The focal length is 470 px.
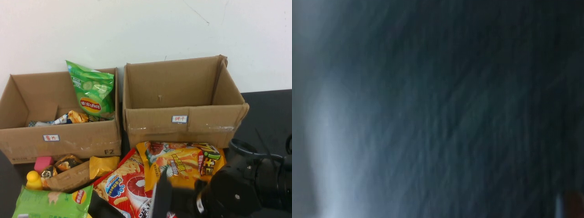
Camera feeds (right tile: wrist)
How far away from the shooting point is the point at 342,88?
0.622 feet

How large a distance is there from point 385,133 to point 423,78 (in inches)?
1.03

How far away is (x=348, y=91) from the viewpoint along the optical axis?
18.9 cm

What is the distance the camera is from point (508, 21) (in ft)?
0.58

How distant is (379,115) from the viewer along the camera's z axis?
18.7cm

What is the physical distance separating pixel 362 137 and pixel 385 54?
3.4 centimetres

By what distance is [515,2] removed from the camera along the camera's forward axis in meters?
0.18

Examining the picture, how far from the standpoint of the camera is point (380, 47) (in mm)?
185

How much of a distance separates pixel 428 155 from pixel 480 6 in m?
0.06

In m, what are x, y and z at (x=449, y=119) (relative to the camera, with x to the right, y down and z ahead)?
(0.004, 0.004, 0.182)

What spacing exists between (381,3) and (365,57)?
22 millimetres

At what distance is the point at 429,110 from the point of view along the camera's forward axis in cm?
18.3

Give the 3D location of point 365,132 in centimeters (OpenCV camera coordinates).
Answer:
(-2.8, 0.9, 18.7)

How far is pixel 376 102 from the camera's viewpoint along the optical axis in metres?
0.19

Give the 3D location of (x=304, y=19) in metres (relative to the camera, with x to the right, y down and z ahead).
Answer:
(-0.053, -0.036, 0.195)

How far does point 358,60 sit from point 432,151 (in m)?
0.05

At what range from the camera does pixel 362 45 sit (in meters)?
0.19

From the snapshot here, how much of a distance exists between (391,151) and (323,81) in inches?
1.54
